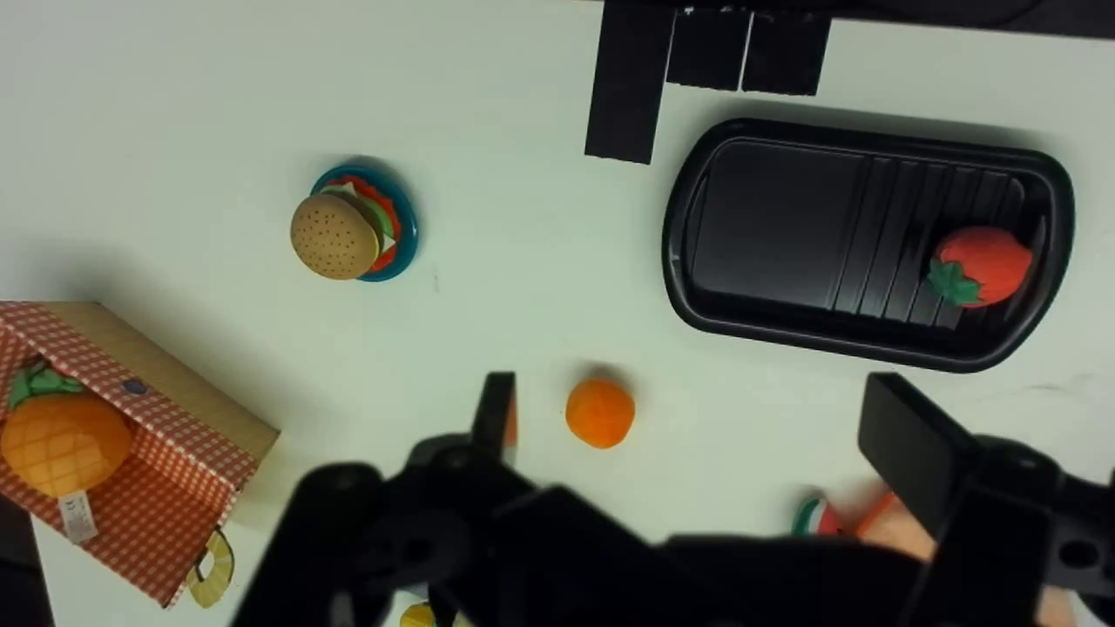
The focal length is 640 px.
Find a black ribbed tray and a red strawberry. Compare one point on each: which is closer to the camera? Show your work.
Black ribbed tray: at (775, 227), depth ≈ 46.8 cm
Red strawberry: at (984, 265), depth ≈ 40.3 cm
Depths: 40.3 < 46.8
Closer to the camera: red strawberry
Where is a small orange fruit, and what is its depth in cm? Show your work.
Position in the image: (600, 413)
Edges: (569, 397), (630, 427)
Span in the image = sqrt((630 - 569)^2 + (427 - 397)^2) = 68 px
Physical span ≈ 5.4 cm
Depth = focal length * physical span / span in the image = 640 * 5.4 / 68 = 50.8 cm
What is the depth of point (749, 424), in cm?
52.7
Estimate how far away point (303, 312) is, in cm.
57.9
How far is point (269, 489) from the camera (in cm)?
65.6
